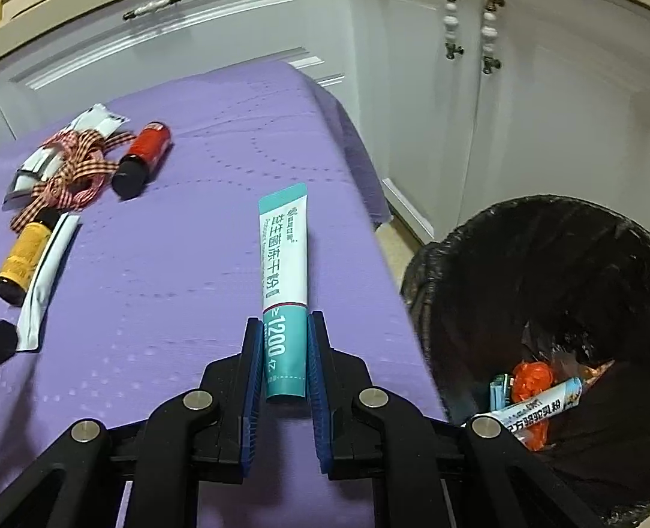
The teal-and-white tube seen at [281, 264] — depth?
about 13.2cm
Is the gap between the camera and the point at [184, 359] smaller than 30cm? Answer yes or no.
yes
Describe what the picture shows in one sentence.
A two-fingered gripper is at a tube on a covered table, with small bottles and a checked ribbon to the left, an open bin holding some rubbish to the right, and cabinet doors behind.
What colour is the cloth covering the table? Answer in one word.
Purple
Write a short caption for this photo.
A gripper closes around a tube on a cloth-covered table beside a lined bin.
